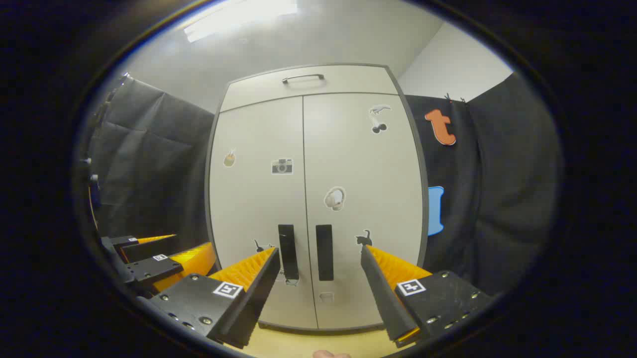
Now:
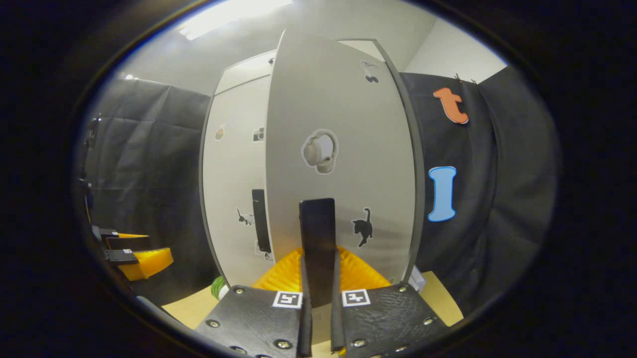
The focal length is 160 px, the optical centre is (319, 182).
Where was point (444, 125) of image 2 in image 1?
[433, 147]
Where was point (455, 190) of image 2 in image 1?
[442, 207]
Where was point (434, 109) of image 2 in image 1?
[426, 132]
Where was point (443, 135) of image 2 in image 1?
[432, 158]
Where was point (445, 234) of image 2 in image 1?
[435, 246]
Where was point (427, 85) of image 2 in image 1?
[420, 108]
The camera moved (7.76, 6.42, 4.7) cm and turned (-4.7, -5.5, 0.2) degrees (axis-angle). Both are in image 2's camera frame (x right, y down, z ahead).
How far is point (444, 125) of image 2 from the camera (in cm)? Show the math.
In image 1: (433, 147)
Lens distortion: too large to triangulate
Depth by eye ≈ 68.7 cm
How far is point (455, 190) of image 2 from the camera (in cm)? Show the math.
In image 1: (442, 207)
Lens distortion: too large to triangulate
Depth by eye ≈ 66.4 cm
